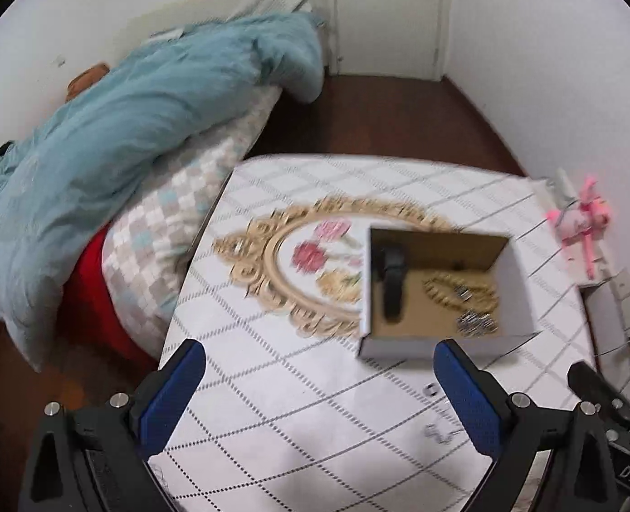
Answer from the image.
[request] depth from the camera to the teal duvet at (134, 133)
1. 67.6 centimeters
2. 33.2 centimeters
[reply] 2.
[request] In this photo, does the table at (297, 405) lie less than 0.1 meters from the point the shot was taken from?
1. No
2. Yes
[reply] 1.
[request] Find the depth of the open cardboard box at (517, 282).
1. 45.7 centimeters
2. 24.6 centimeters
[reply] 2.
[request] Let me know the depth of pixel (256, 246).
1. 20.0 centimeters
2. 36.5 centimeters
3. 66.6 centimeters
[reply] 2.
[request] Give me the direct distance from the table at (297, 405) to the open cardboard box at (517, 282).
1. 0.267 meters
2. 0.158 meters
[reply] 1.
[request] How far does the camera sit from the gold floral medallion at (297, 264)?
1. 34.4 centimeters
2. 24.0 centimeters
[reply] 1.
